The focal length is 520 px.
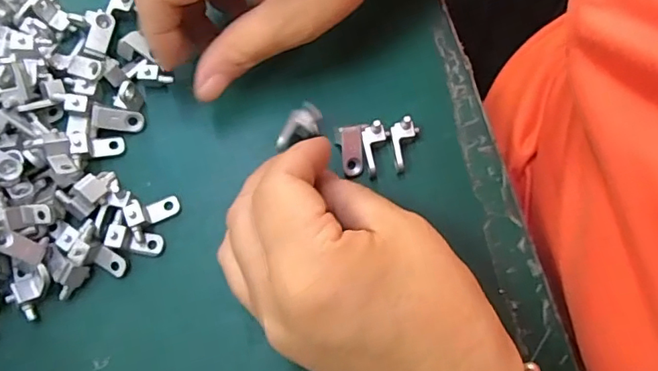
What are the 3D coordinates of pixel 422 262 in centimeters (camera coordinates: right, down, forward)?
(3.0, 2.5, 17.0)

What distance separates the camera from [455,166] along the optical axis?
0.250 m

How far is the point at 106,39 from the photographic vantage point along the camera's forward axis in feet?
0.843

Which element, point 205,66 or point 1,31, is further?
point 1,31

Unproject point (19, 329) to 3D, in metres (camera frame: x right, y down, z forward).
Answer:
(-0.136, 0.063, 0.227)

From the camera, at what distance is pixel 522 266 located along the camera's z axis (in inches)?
9.38

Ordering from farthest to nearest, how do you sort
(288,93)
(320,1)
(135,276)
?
(288,93) → (135,276) → (320,1)

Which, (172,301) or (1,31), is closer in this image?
(172,301)

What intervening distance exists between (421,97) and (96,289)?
7.01 inches

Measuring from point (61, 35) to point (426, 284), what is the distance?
0.223 metres

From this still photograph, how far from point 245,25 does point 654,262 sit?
175 mm

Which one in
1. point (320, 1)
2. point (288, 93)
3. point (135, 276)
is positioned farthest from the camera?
point (288, 93)

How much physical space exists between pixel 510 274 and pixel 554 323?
0.089 feet

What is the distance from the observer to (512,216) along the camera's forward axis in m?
0.245

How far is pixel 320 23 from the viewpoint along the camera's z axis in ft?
0.720

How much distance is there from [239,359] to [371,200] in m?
0.090

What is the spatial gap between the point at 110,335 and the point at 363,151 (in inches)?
5.48

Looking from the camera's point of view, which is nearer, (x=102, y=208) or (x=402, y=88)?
(x=102, y=208)

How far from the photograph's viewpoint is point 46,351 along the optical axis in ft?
0.737

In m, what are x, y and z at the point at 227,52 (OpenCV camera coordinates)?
(-0.044, -0.057, 0.224)

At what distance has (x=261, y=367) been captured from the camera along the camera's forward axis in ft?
0.720

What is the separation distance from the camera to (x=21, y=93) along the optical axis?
0.781 feet

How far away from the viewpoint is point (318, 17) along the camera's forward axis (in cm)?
21.6
